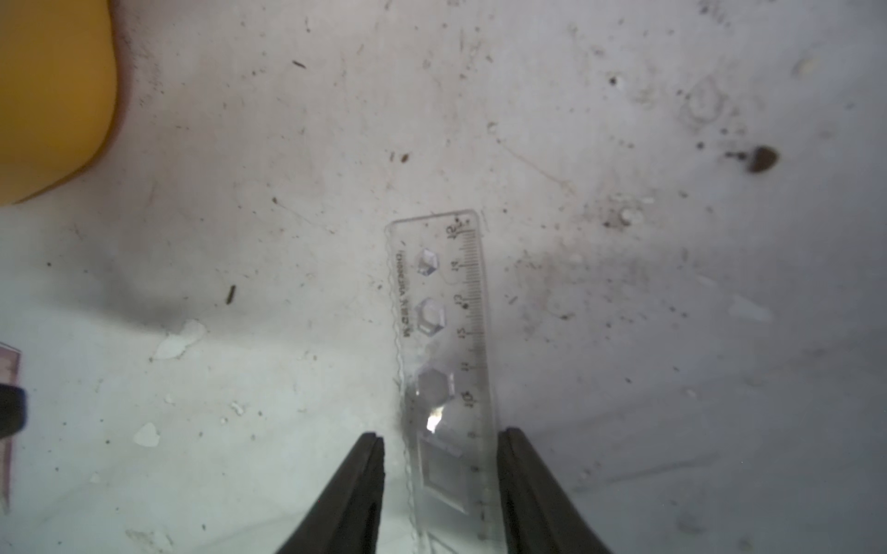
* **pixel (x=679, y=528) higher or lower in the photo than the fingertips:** lower
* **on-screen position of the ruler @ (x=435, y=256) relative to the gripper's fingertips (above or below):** above
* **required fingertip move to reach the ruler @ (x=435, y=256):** 0.00 meters left; 0.05 meters up; 0.03 meters forward
